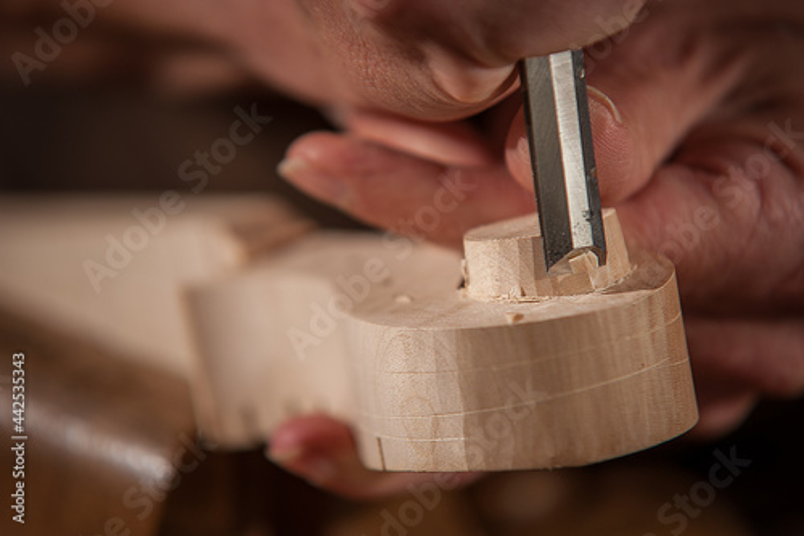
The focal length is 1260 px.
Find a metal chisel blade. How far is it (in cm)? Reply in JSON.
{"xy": [563, 155], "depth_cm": 23.8}
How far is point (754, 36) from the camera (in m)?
0.333
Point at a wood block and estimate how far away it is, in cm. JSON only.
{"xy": [451, 351], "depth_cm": 23.9}
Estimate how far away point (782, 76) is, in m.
0.327
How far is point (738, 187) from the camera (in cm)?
30.1
